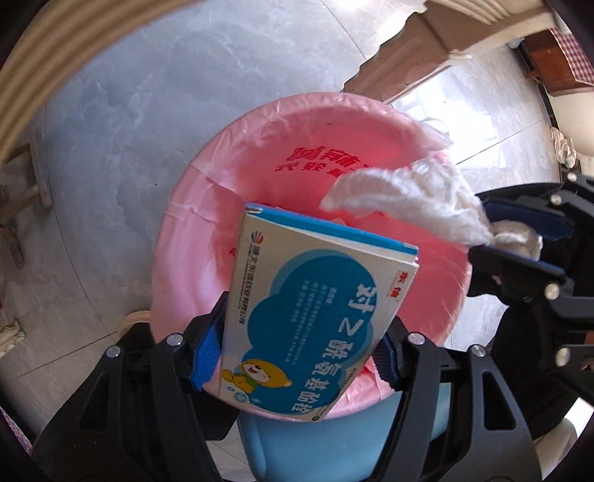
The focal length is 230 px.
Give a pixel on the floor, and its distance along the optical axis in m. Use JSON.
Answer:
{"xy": [167, 93], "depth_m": 0.321}

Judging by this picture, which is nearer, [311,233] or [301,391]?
[311,233]

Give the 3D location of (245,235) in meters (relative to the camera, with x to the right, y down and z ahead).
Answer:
(-0.016, -0.001, 0.071)

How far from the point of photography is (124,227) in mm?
337

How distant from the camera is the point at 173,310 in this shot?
0.382 feet

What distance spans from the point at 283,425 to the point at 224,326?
24.7 centimetres

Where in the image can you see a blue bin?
(334,445)

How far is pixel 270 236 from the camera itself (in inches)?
2.75

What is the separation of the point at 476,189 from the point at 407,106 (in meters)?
0.341

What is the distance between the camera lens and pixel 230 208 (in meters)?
0.208

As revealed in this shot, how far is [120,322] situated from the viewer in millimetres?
351

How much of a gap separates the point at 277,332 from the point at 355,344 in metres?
0.030

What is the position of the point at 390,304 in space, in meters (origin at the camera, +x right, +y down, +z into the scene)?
(0.032, 0.023, 0.072)

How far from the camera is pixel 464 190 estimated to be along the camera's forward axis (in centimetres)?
9.6

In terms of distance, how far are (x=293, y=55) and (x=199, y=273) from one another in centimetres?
46.3

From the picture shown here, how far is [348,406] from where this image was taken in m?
0.160

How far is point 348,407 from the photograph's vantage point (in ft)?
0.521

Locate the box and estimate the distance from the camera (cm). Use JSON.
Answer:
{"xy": [316, 315], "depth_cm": 7.5}

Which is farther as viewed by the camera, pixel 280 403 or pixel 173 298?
pixel 173 298

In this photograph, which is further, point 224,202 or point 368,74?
point 368,74

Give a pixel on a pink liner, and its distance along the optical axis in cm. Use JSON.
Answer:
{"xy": [260, 156], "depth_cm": 16.0}
